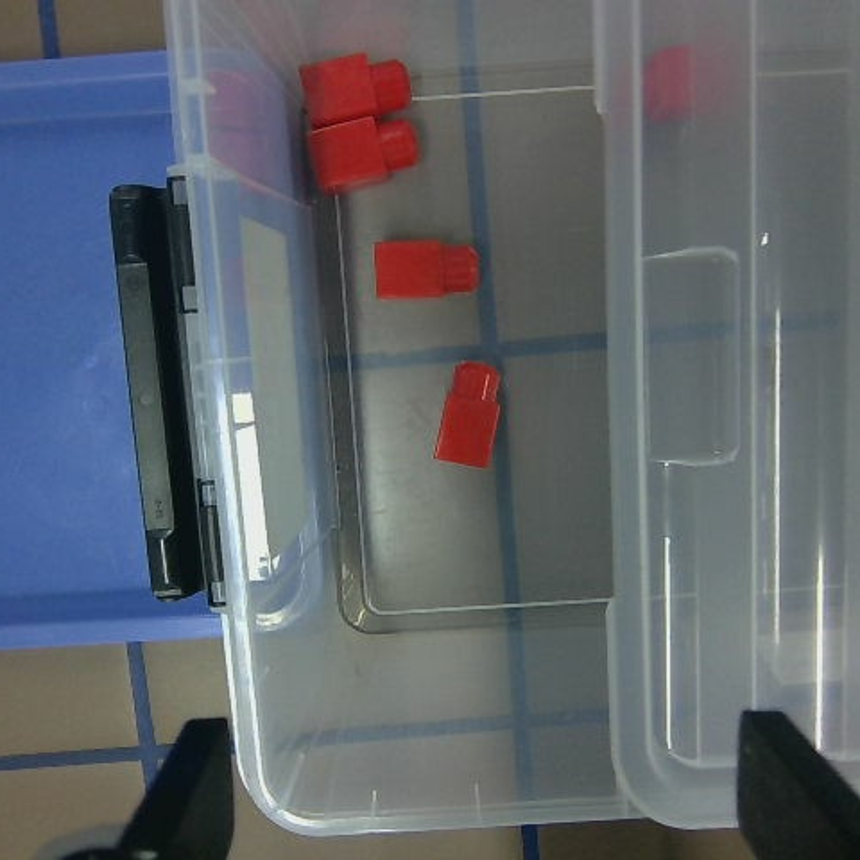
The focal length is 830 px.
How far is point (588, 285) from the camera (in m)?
0.49
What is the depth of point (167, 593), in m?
0.36
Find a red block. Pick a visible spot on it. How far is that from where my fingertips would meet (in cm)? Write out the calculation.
Where the fingertips would meet: pixel (479, 731), depth: about 16.0 cm
Red block: pixel (472, 411), depth: about 46.8 cm
Ahead = object depth - fingertip depth = 46.8 - 16.0 = 30.8 cm
Right of the fingertips: about 2.0 cm
Down from the fingertips: about -7.0 cm
Distance = sqrt(ahead^2 + right^2 + down^2) = sqrt(30.8^2 + 2.0^2 + (-7.0)^2) = 31.6 cm
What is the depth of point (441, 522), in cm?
50.6
